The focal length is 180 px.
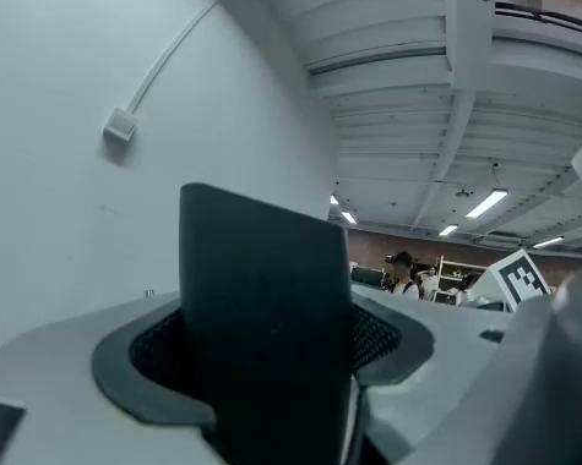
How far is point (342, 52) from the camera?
105.7 cm

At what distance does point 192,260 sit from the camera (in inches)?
3.13

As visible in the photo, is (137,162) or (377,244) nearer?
(137,162)

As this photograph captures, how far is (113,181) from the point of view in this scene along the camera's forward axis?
0.427m

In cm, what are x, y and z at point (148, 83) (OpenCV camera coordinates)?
(-50.2, -51.7, 41.1)

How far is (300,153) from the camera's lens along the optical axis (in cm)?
143.0

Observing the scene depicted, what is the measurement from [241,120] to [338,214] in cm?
467.5

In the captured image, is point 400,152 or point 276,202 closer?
point 276,202

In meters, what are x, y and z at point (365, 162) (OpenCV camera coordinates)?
(1.289, -1.157, 2.896)

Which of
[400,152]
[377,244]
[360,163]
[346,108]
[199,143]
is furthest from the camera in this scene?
[377,244]

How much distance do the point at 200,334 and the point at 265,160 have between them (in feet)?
3.644

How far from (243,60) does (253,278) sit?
3.856ft

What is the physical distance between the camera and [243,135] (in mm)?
870

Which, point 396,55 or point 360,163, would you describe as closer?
point 396,55

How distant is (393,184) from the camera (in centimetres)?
334.9

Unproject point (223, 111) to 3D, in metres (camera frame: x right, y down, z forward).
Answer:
(-0.318, -0.575, 0.729)

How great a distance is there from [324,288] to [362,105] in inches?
88.22

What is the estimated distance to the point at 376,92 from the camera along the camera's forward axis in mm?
1428

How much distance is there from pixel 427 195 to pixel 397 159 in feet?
4.101

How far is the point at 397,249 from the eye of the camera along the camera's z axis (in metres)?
6.029

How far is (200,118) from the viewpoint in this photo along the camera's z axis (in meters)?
0.638

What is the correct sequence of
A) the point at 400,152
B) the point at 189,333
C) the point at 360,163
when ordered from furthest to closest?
the point at 360,163 → the point at 400,152 → the point at 189,333

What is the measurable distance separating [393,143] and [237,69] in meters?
2.282
